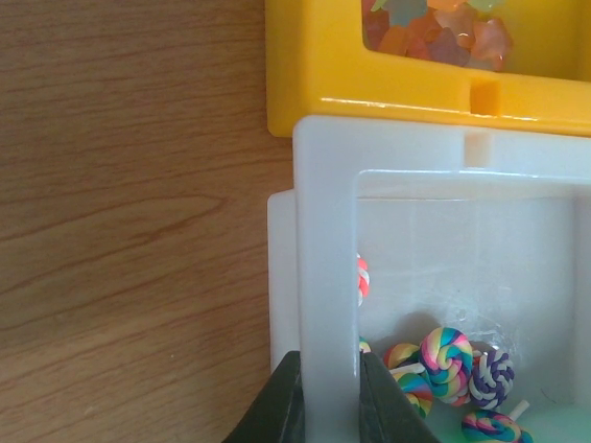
Question: What lateral direction should the gripper take to retreat from the white bin near (523, 240)?
Answer: left

Question: Which way does the white bin near (523, 240) have to go in the picture to reach the yellow bin near (586, 73)? Up or down?
Answer: up

Question: Should a helper move the yellow bin near (586, 73) left or right, as seen here, to put it in line with the gripper?
Answer: left

Question: Would moving the gripper ahead by 9.1 centimetres leave its fingertips short of the yellow bin near (586, 73)?
Answer: yes

